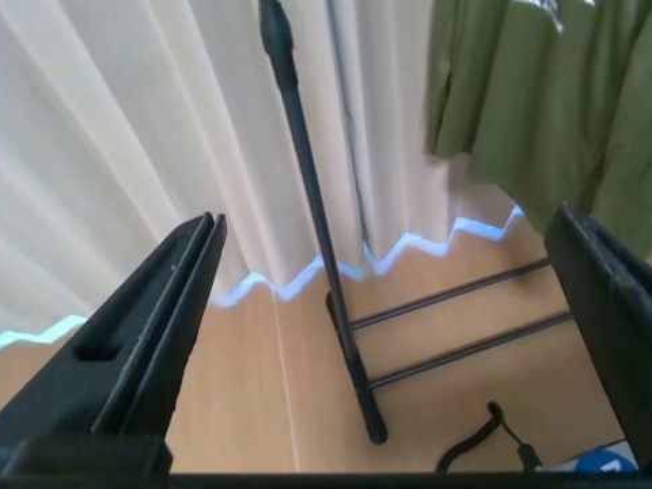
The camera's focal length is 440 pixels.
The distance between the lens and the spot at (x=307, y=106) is 86.5 centimetres.
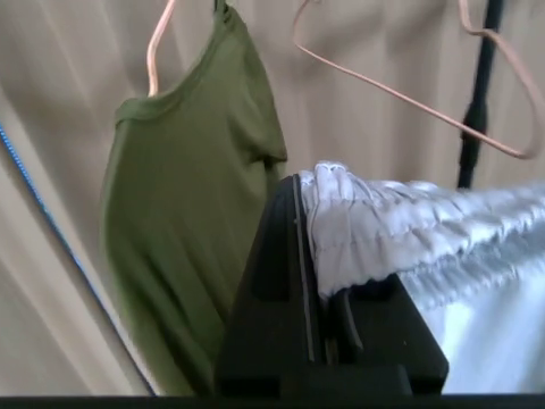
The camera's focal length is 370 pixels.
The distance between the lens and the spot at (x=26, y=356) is 73.9 centimetres.
